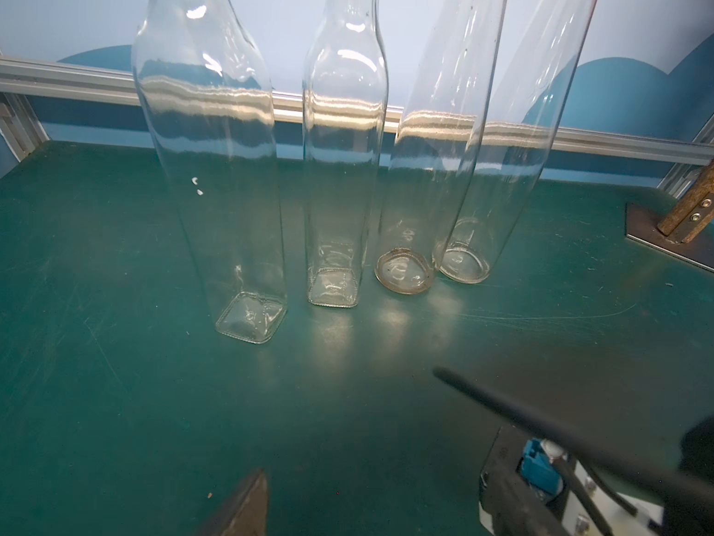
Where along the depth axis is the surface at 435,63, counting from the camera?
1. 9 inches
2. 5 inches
1
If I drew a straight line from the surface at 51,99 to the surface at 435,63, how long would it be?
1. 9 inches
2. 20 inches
2
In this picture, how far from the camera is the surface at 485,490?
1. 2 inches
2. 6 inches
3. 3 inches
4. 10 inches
3
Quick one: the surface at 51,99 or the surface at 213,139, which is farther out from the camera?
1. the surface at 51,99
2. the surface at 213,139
1
